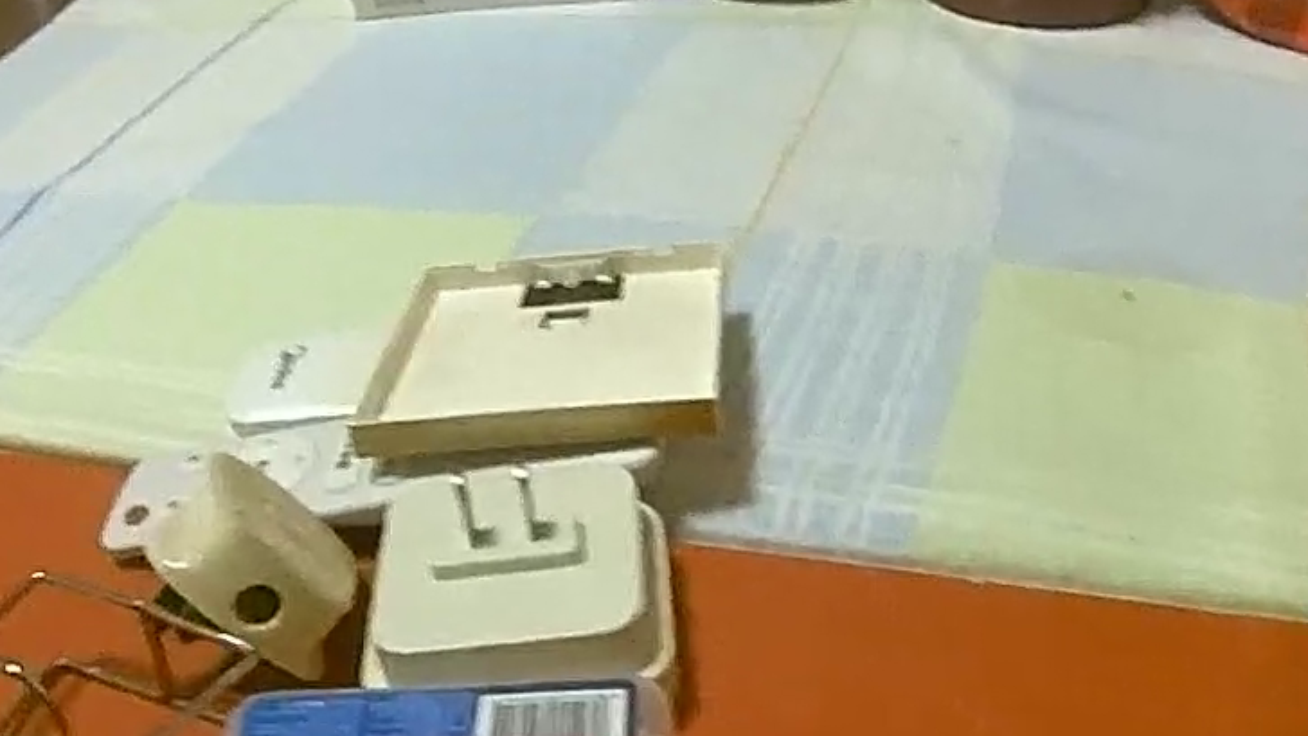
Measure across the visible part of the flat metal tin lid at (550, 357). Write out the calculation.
Physical span ≈ 8.8 cm
Opposite edges: (373, 372), (725, 343)
Span in pixels = √((725 - 373)² + (372 - 343)²) = 353 px
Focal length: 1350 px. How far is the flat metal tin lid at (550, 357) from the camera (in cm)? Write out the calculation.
Depth = focal length · physical span / span in pixels = 1350 · 8.8 / 353 = 33.7 cm
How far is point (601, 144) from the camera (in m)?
0.466
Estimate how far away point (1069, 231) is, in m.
0.400
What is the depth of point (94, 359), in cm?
39.5
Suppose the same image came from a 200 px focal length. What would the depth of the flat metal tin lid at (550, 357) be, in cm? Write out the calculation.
Depth = focal length · physical span / span in pixels = 200 · 8.8 / 353 = 5.0 cm
